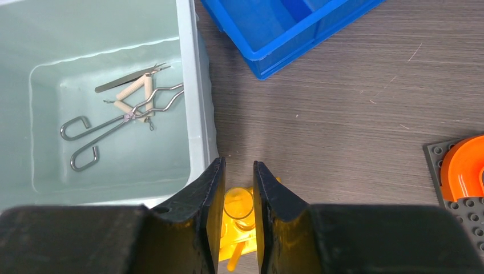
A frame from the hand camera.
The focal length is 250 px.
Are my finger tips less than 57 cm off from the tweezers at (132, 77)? yes
